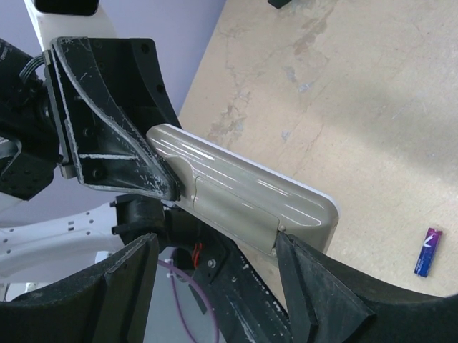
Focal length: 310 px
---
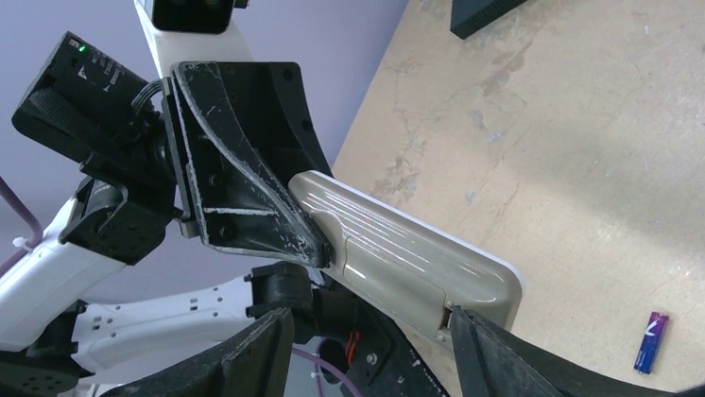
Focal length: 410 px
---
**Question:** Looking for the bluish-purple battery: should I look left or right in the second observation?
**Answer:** Right.

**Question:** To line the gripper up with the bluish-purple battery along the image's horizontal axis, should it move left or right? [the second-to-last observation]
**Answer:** Right.

